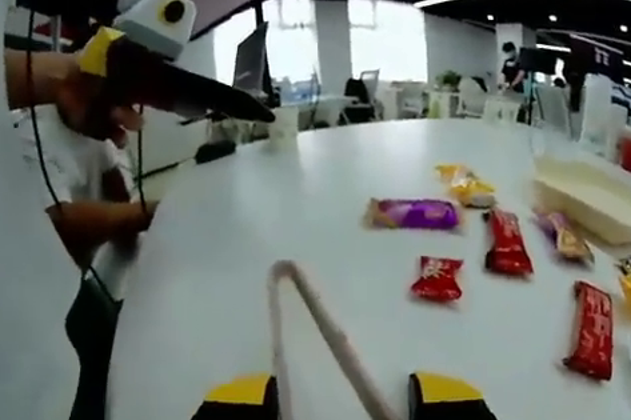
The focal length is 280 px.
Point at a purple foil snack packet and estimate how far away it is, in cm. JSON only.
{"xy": [387, 214], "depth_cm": 23.9}
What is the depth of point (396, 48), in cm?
423.2
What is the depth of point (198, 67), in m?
3.208
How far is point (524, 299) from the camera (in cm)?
15.5
